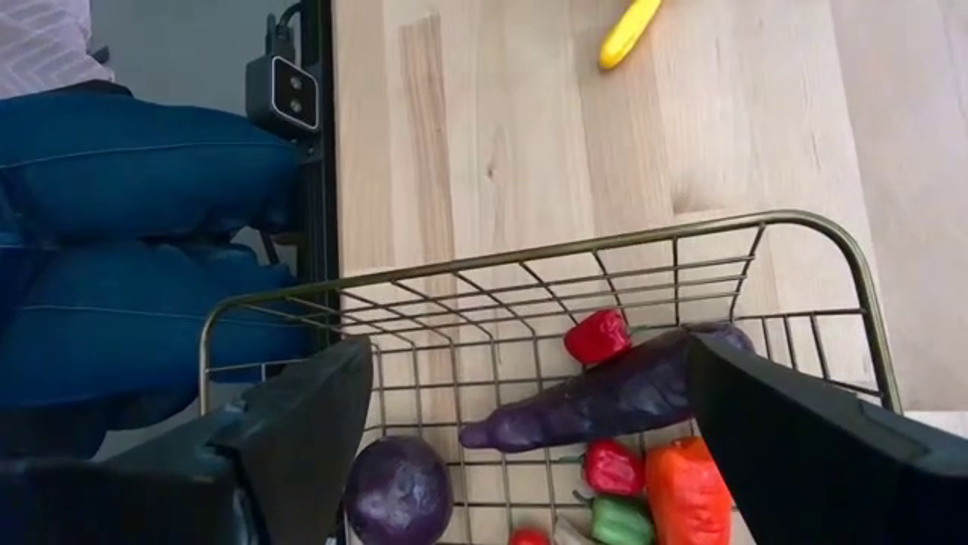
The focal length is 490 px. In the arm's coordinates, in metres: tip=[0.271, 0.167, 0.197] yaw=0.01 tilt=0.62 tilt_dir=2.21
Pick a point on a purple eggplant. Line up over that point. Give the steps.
Purple eggplant: pixel (620, 397)
Spot straight below the gripper: (626, 345)
Gap right in the picture ≈ -0.002 m
Gap up in the picture ≈ -0.026 m
Picture right, in the arm's axes = (cos(yaw), sin(yaw)) = (cos(0.01), sin(0.01)) = (1.000, 0.010)
Picture up, in the arm's axes = (-sin(yaw), cos(yaw)) = (-0.010, 1.000)
Move = gap right × picture right + gap up × picture up = -0.002 × (1.000, 0.010) + (-0.026) × (-0.010, 1.000) = (-0.002, -0.026) m
Target = tip + move = (0.271, 0.167) + (-0.002, -0.026) = (0.269, 0.141) m
Distance to move = √((-0.002)² + (-0.026)²) = 0.026 m
Already lined up (within 0.02 m)? 0.026 ≥ 0.02, so no
